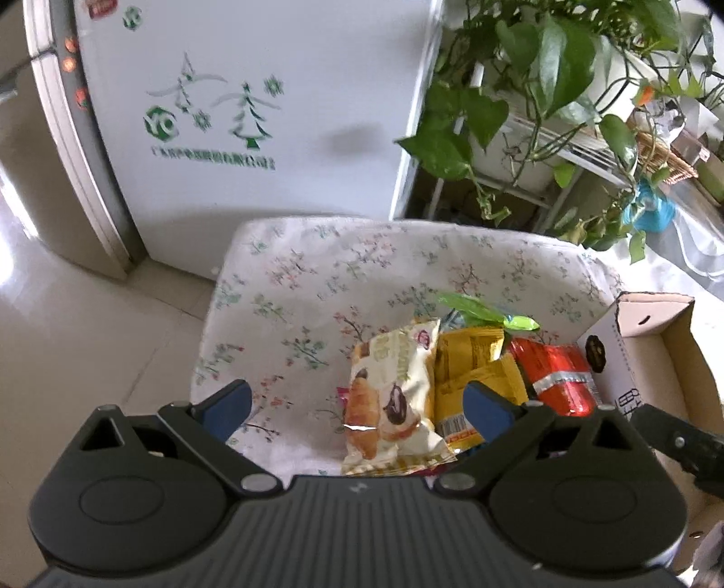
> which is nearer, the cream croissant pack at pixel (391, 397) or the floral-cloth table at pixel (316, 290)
The cream croissant pack.
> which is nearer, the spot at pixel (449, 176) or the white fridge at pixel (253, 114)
The spot at pixel (449, 176).
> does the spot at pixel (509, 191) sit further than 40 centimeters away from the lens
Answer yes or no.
Yes.
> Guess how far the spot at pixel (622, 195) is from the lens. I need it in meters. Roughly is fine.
0.30 meters.
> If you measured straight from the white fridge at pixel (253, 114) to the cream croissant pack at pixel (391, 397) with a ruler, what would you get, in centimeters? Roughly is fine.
33 centimeters.
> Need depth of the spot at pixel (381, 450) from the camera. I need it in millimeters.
192 millimeters.
